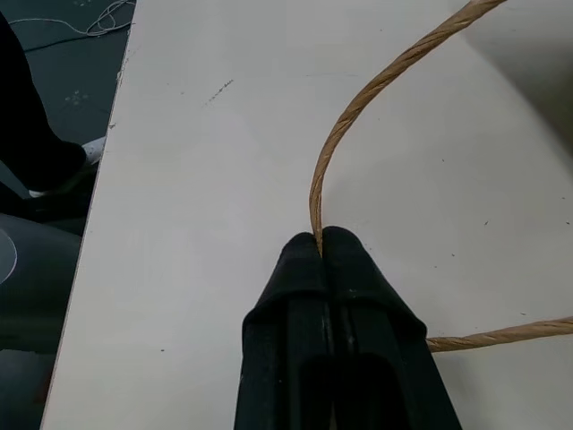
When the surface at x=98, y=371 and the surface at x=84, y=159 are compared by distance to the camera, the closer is the surface at x=98, y=371.
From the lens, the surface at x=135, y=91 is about 17 centimeters away.
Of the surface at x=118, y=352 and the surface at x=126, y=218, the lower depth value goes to the surface at x=118, y=352.
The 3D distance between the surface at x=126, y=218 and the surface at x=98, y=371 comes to 5 centimeters.
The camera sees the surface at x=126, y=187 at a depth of 14 centimeters.
